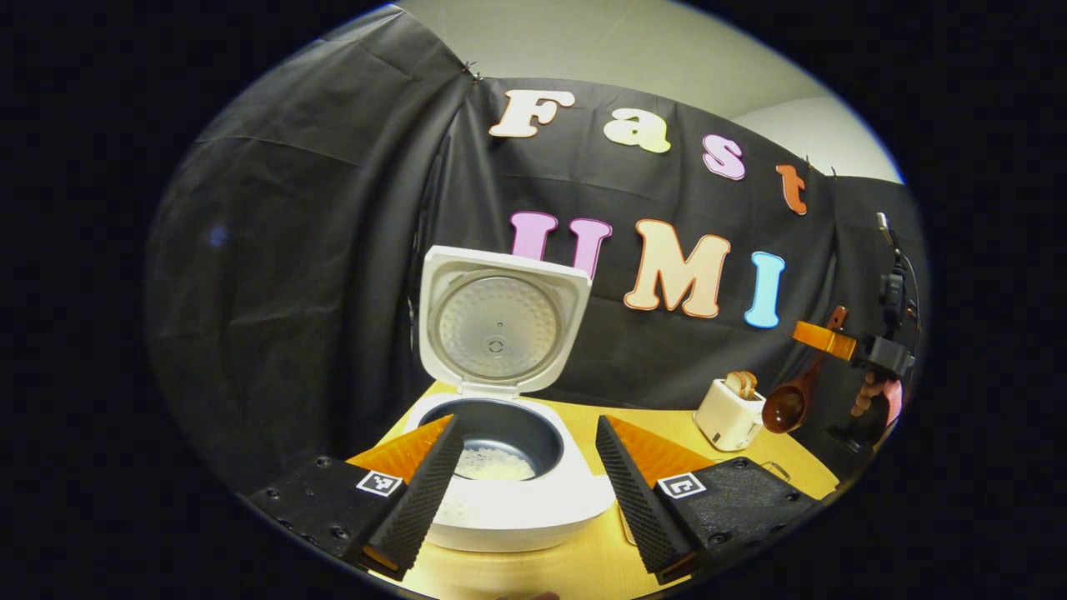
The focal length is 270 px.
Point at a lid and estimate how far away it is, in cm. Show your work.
Position in the image: (502, 301)
Edges: (419, 315), (575, 335)
Apparent size = sqrt((575 - 419)**2 + (335 - 315)**2) = 157 px
Real size ~ 22.3 cm
Distance from the camera = focal length * real size / apparent size = 270 * 22.3 / 157 = 38.4 cm
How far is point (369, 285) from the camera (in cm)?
60.1
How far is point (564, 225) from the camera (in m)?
0.733
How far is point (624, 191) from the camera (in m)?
0.676
